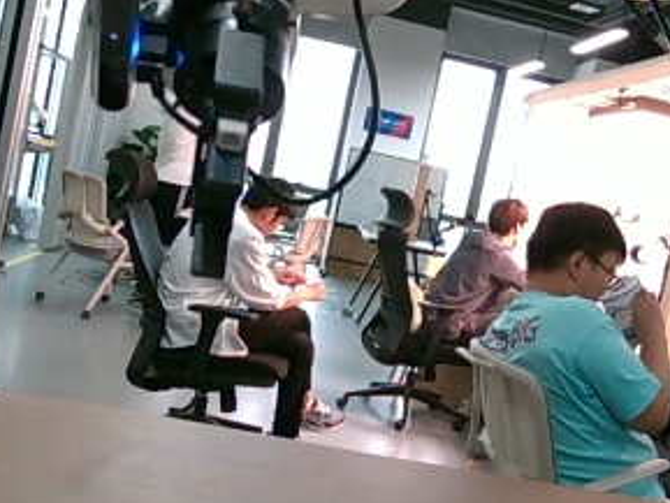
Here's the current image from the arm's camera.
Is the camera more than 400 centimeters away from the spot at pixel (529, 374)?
No
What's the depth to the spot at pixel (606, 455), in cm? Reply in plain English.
From the viewpoint of this photo, the spot at pixel (606, 455) is 191.1 centimeters away.
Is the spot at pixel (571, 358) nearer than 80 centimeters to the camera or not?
No
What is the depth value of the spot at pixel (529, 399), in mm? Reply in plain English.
In this image, the depth of the spot at pixel (529, 399) is roughly 1893 millimeters.
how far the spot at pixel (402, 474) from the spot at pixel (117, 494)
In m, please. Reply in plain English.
The 3D distance between the spot at pixel (402, 474) and the spot at pixel (117, 494) comes to 0.455 meters.
